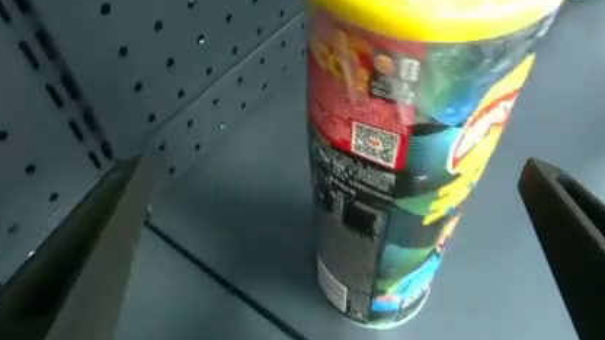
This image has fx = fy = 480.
Prompt: Can you tell how far the spot at pixel (x=204, y=118) is from the camera?
Response: The distance between the lens and the spot at pixel (x=204, y=118) is 339 millimeters.

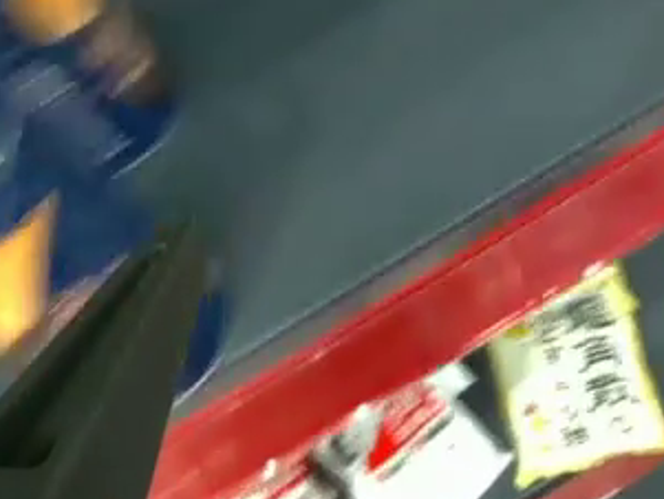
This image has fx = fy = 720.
Prompt: Can you tell how far the spot at pixel (x=539, y=34) is from the camera?
Response: The distance between the lens and the spot at pixel (x=539, y=34) is 300 millimeters.

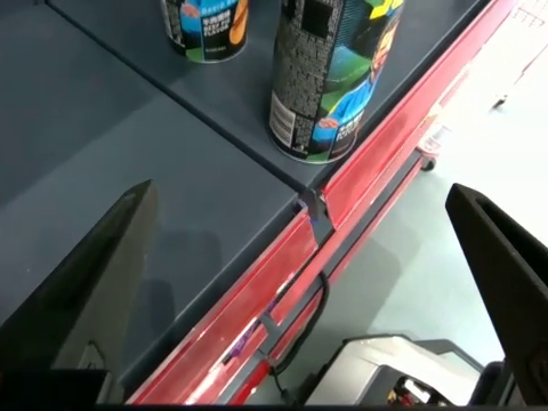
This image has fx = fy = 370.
Prompt: Can you tell how far the spot at pixel (x=370, y=83) is from the camera?
Response: The distance between the lens and the spot at pixel (x=370, y=83) is 219 millimeters.

